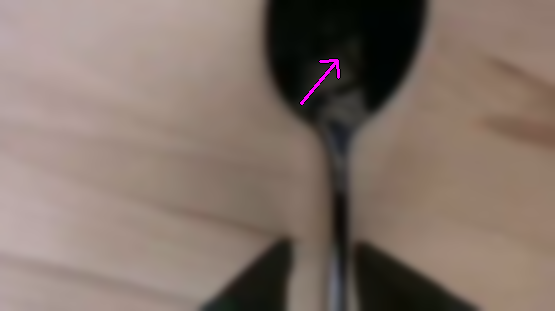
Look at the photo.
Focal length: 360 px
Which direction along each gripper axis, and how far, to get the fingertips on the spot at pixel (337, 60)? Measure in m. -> Shift 0.000 m to the right, 0.055 m up and 0.009 m back.
